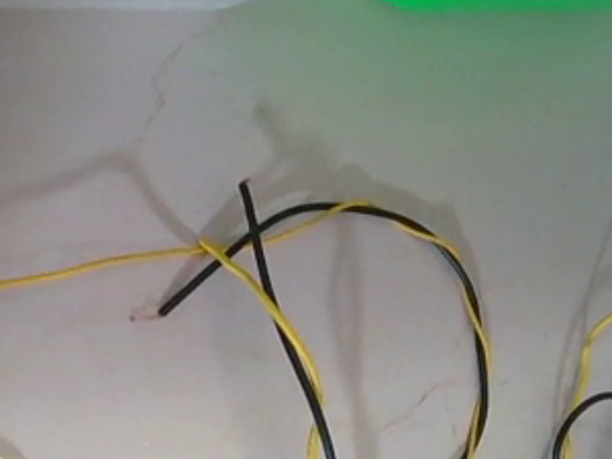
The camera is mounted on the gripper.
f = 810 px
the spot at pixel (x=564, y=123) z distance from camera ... 42.2 cm
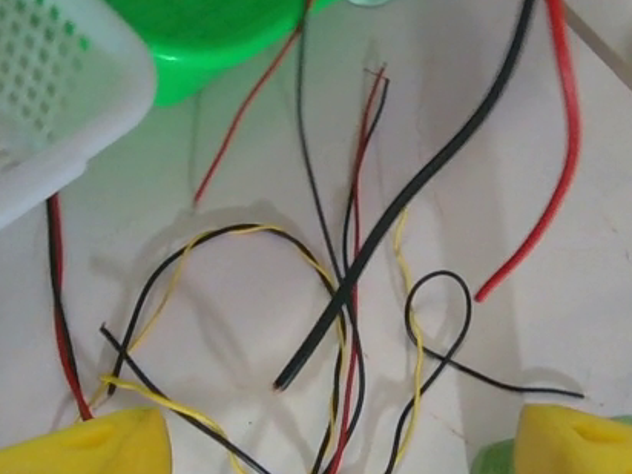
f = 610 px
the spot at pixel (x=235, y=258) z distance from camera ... 36.7 cm
